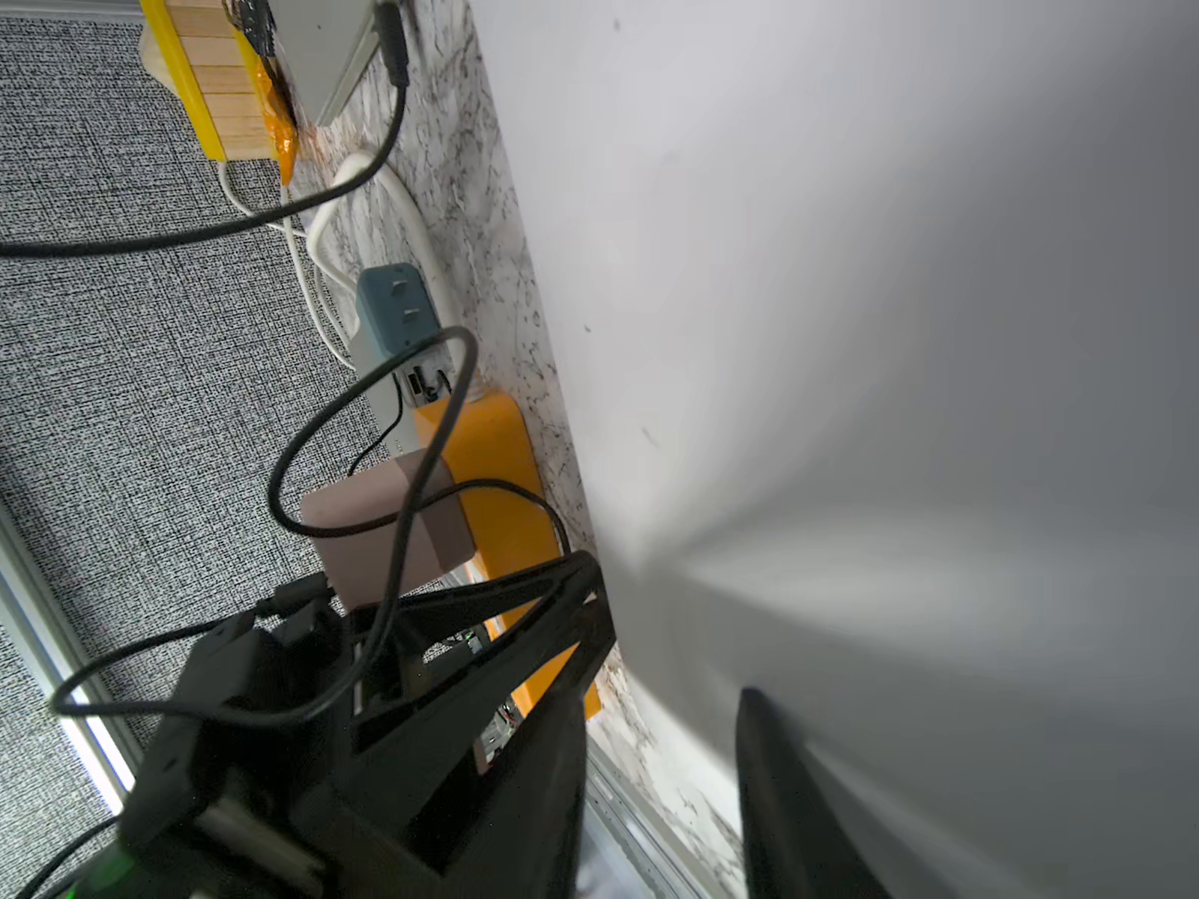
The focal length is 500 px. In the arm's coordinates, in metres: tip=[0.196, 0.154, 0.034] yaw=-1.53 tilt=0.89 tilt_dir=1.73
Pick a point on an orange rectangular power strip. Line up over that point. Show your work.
Orange rectangular power strip: pixel (495, 466)
Where the gripper would land: (728, 675)
Offset right in the picture ~ -0.125 m
Offset up in the picture ~ -0.018 m (as if seen from straight overhead; perspective puts the point's pixel above the landing spot)
Picture right, in the arm's axes = (cos(yaw), sin(yaw)) = (cos(-1.53), sin(-1.53)) = (0.041, -0.999)
Picture up, in the arm's axes = (-sin(yaw), cos(yaw)) = (0.999, 0.041)
Move = offset right * picture right + offset up * picture up = -0.125 * (0.041, -0.999) + (-0.018) * (0.999, 0.041) = (-0.023, 0.124) m
New position = tip + move = (0.196, 0.154) + (-0.023, 0.124) = (0.173, 0.278) m
Distance to move = sqrt((-0.023)**2 + 0.124**2) = 0.126 m
Lined up before the move (within 0.02 m)? 0.126 >= 0.02, so no
